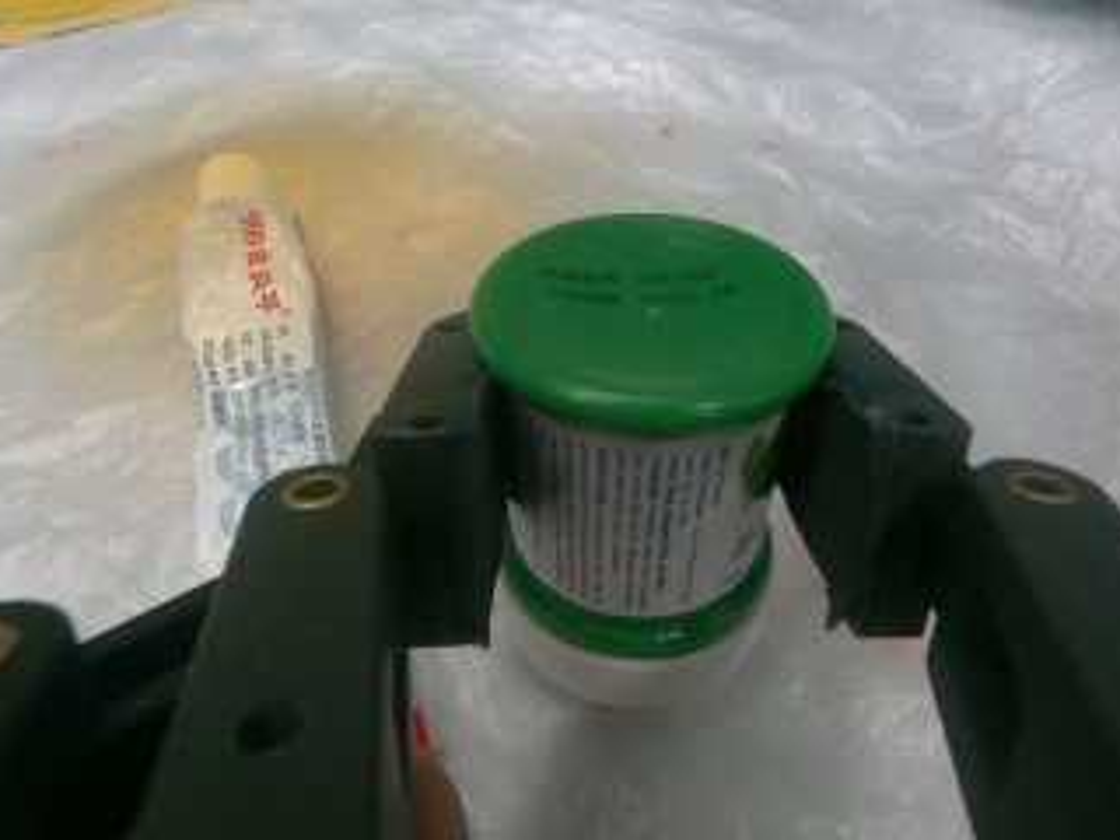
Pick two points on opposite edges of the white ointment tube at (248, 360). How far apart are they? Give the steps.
Physical span: about 2.1 cm
Opposite edges: (195, 363), (328, 356)
Apparent span = sqrt((328 - 195)^2 + (363 - 356)^2) = 133 px
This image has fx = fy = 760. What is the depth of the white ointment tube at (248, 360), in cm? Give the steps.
Distance from the camera = focal length * physical span / apparent span = 760 * 2.1 / 133 = 12.0 cm
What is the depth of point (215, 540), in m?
0.108
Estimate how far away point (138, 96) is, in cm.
18.2
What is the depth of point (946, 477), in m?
0.073
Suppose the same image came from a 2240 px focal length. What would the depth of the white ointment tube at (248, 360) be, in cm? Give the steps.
Distance from the camera = focal length * physical span / apparent span = 2240 * 2.1 / 133 = 35.4 cm
